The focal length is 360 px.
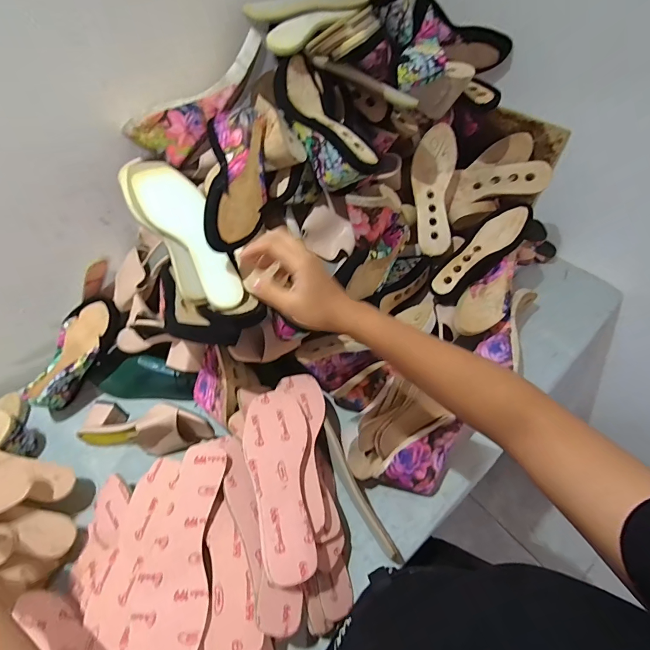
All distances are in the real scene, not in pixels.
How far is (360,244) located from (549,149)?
1.656 feet

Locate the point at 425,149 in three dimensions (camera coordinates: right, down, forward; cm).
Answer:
(20.2, -35.2, 72.8)

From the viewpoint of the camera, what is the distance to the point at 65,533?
523 mm

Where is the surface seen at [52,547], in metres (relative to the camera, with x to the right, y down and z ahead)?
(-0.387, 0.316, 0.513)

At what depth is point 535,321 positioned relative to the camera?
0.748 m

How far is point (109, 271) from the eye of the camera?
695mm

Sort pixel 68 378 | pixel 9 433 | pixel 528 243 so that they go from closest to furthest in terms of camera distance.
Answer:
pixel 9 433 → pixel 68 378 → pixel 528 243

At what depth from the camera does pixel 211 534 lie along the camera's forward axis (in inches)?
17.87

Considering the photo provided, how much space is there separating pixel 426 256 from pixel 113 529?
692 mm

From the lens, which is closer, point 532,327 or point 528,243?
point 532,327

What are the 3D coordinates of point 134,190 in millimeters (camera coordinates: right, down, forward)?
(-279, -196, 529)

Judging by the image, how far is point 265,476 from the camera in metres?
0.468

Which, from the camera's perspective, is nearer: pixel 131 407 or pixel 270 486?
pixel 270 486

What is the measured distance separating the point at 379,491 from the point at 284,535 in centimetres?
19.4

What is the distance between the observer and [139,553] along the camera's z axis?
1.480 ft

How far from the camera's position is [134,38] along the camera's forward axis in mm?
668

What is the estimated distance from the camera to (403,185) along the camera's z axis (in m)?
0.755

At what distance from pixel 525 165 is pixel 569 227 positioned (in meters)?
0.194

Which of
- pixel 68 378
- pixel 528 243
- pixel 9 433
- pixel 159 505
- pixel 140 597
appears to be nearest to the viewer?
pixel 140 597

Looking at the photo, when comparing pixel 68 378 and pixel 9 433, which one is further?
pixel 68 378

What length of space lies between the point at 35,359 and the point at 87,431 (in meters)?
0.236

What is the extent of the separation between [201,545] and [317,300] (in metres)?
0.338

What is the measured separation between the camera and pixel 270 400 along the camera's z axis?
546mm
